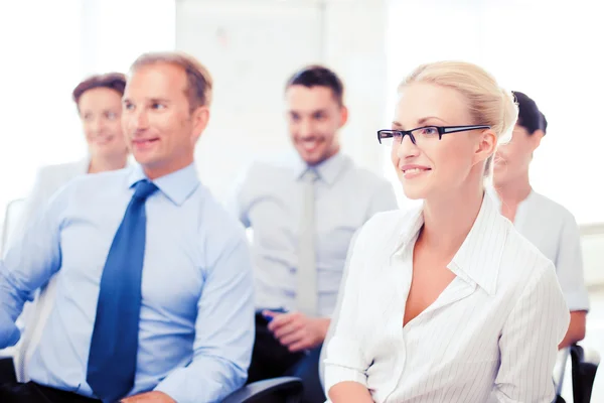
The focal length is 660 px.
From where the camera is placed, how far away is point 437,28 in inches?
104

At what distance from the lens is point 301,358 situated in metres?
2.34

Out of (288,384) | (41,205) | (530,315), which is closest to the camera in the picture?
(530,315)

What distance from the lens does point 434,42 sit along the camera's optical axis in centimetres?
268

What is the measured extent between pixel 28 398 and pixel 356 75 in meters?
2.07

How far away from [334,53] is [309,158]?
0.79 metres

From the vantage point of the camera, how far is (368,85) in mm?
3146

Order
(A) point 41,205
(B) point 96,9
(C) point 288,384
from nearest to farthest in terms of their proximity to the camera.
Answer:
(C) point 288,384, (A) point 41,205, (B) point 96,9

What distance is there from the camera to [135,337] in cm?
177

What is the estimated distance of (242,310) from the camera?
177 cm

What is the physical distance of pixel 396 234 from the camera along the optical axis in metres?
1.54

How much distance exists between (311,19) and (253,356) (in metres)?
1.63

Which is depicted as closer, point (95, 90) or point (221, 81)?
point (95, 90)

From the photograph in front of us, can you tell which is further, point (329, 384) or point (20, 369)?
point (20, 369)

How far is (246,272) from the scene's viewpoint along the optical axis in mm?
1802

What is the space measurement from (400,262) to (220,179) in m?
1.72

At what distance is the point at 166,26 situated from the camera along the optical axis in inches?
116

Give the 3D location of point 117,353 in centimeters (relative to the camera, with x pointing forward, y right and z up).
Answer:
(175, -49, -41)

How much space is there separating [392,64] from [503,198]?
1.24 meters

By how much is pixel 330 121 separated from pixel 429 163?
1301mm

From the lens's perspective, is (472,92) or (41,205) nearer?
(472,92)

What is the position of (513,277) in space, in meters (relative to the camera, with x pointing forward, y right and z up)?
(1.33, 0.43, -0.15)

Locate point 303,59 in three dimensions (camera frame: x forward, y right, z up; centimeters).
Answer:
(315, 1, 68)
